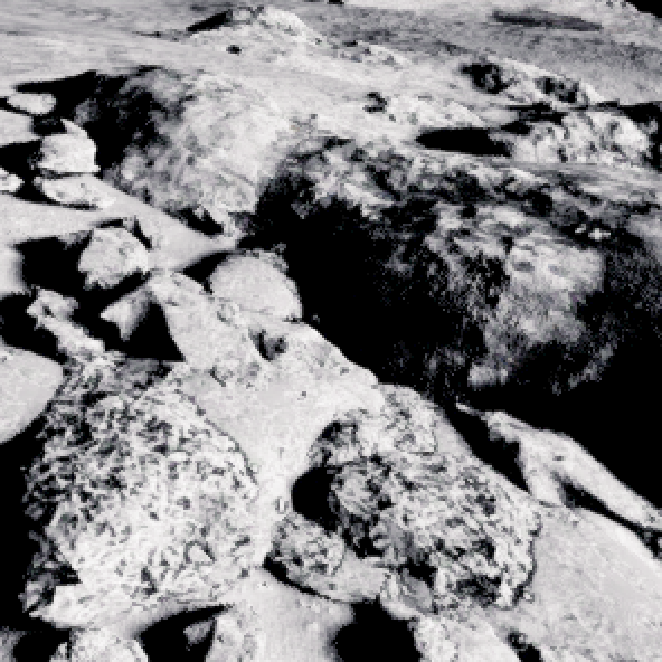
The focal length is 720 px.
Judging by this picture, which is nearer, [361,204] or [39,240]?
[39,240]

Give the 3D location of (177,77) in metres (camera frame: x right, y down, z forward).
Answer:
(-2.39, -3.96, 11.08)

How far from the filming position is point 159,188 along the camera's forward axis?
906cm

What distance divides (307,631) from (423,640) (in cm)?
67

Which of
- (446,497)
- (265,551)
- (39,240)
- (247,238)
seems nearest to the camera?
(265,551)

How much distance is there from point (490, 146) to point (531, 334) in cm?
1210

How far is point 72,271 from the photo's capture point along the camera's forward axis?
6590 millimetres

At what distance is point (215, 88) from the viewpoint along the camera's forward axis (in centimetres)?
1095

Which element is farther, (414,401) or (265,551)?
(414,401)

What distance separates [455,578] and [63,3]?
69.6 meters

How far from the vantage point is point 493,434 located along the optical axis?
6117 millimetres

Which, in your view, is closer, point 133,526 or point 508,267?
point 133,526

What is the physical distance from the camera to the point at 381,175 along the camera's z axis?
9871mm

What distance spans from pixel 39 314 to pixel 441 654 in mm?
3960

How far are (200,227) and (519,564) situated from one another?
568cm

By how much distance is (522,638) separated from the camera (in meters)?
4.50

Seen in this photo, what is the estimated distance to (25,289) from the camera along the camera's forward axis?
6.26 m

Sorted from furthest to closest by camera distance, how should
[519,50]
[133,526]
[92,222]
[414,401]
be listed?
1. [519,50]
2. [92,222]
3. [414,401]
4. [133,526]

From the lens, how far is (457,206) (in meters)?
8.98

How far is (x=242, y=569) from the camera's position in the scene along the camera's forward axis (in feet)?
14.1

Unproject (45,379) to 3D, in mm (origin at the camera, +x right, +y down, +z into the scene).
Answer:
(-1952, 325, 4878)

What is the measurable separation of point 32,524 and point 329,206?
243 inches

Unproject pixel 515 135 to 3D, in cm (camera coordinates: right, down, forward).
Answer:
(462, -492, 1795)
